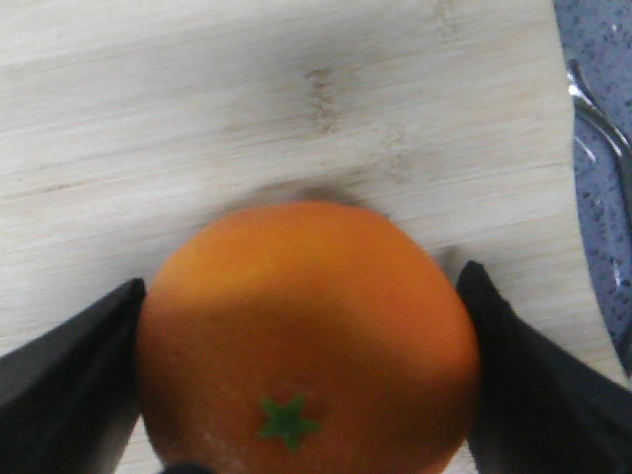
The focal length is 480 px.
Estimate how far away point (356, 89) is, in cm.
14.2
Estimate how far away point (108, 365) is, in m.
0.087
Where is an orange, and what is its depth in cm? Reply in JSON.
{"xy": [307, 325], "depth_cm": 8.3}
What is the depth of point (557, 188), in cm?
14.1
